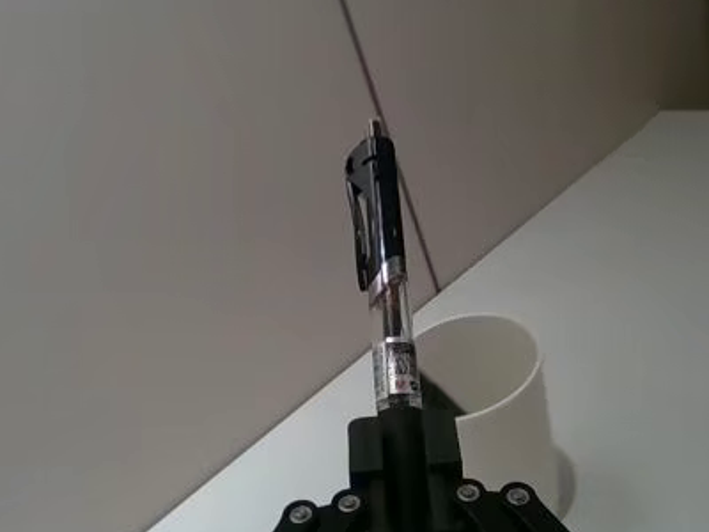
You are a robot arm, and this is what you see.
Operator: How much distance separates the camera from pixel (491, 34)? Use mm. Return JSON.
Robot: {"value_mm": 634}
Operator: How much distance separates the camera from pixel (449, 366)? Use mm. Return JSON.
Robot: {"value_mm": 408}
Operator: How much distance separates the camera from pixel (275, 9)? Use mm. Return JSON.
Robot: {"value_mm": 494}
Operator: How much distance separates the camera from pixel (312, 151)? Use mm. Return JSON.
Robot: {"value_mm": 538}
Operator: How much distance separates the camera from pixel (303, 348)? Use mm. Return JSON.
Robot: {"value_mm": 568}
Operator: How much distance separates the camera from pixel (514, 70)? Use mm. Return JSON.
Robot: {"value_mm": 663}
